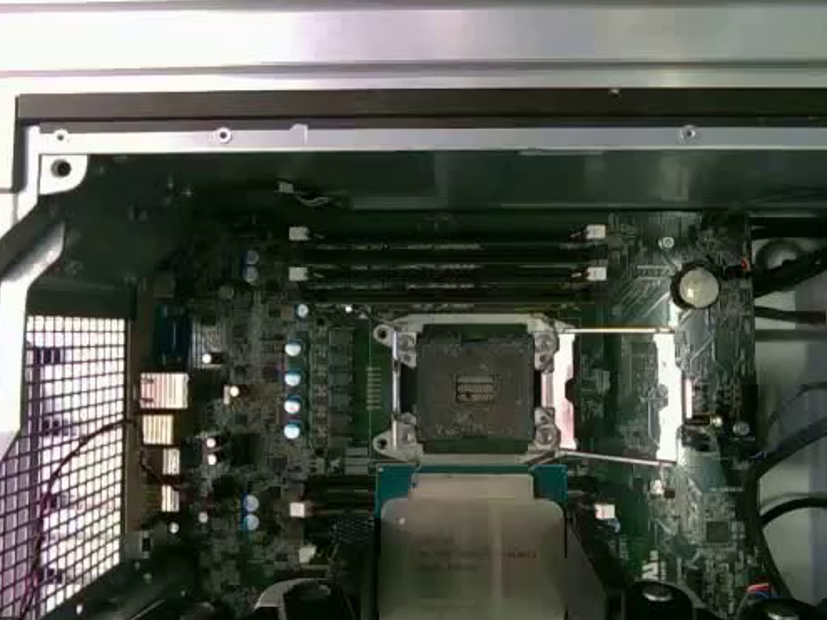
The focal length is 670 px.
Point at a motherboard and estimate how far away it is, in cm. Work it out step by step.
Position in the image: (343, 343)
Edges: (179, 410), (754, 412)
Size in the image = √((754 − 179)² + (412 − 410)²) = 575 px
True size ≈ 28.4 cm
Distance from the camera = focal length × true size / size in the image = 670 × 28.4 / 575 = 33.1 cm
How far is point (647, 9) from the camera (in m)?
0.367
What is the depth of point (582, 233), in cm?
33.4
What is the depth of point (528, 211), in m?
0.341
